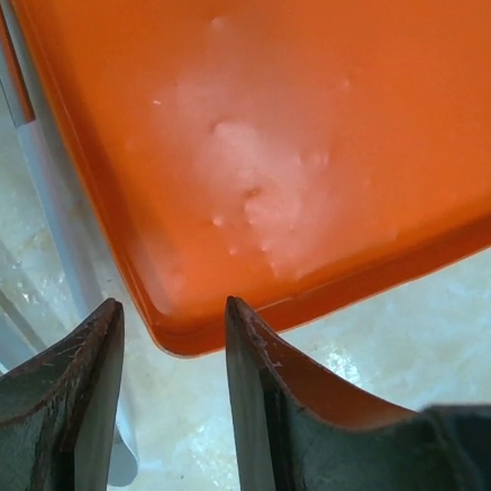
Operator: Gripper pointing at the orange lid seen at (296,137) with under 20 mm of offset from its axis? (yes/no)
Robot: no
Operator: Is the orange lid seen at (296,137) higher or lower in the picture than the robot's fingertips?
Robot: higher
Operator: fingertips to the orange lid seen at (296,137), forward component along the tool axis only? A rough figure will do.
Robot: 70 mm
